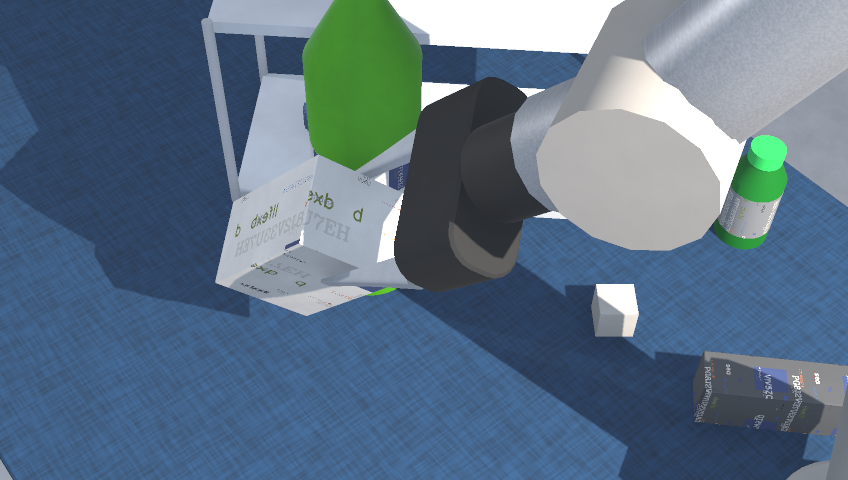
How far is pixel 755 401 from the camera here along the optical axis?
86.1cm

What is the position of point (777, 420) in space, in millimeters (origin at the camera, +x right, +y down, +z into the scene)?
(277, 141, 877)

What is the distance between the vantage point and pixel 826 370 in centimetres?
87.2

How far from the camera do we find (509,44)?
0.878 m

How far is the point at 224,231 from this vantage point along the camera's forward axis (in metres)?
1.014

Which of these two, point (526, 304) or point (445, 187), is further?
point (526, 304)

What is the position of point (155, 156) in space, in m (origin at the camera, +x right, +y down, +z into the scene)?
(-0.258, -0.080, 1.074)

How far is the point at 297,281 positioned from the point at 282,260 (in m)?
0.038

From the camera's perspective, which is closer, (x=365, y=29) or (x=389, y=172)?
(x=365, y=29)

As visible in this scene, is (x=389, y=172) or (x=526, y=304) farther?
(x=526, y=304)

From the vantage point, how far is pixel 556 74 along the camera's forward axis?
115.9cm

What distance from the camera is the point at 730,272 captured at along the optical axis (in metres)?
0.992

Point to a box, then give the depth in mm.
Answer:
(308, 235), 747 mm

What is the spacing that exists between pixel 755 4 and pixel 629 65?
0.225 ft

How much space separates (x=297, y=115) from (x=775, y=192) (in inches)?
17.90

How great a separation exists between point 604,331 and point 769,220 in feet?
0.610

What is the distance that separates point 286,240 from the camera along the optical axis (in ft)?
2.492

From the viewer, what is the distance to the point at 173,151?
1078 mm
